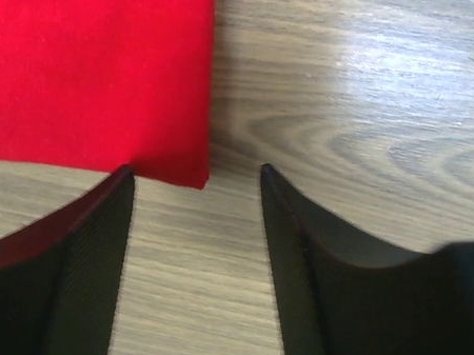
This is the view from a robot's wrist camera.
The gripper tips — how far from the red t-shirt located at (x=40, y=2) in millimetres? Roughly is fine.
about 78 millimeters

